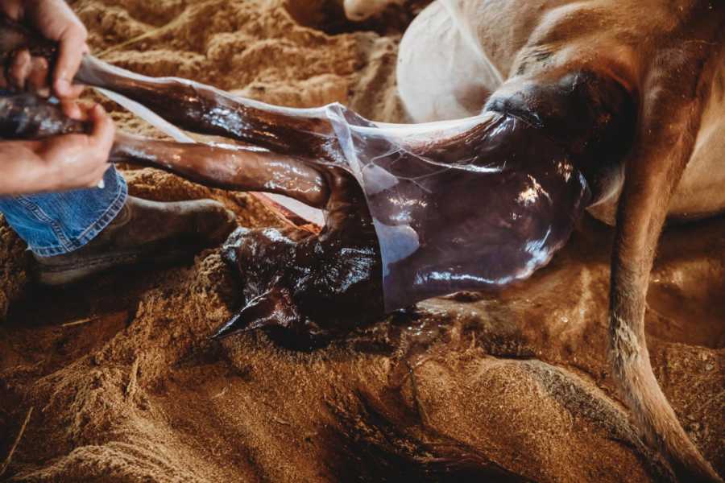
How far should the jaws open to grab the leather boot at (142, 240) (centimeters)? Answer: 10.1 cm
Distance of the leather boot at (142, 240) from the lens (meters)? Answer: 0.701 m
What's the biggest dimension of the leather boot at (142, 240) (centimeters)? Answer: 28.0 cm
